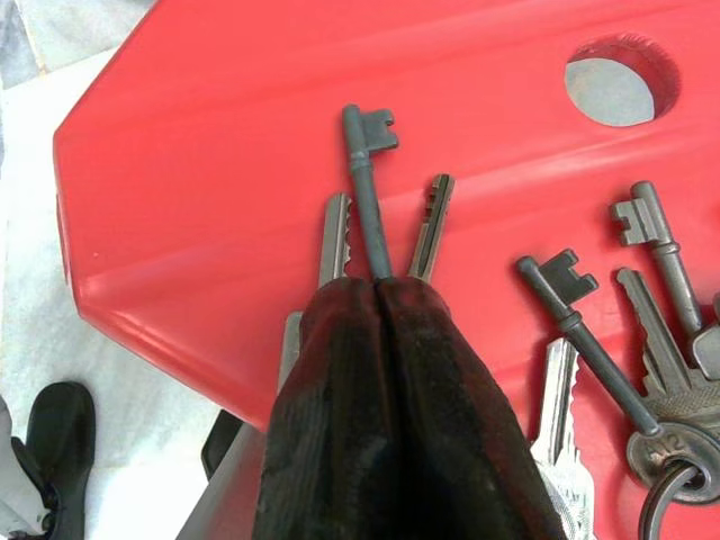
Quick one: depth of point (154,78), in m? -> Depth: 0.123 m.
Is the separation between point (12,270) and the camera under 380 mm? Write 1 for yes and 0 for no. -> 0
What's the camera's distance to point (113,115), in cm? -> That's 12.0 cm.
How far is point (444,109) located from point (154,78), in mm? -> ~80 mm
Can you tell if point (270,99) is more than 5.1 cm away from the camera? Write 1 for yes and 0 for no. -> 1
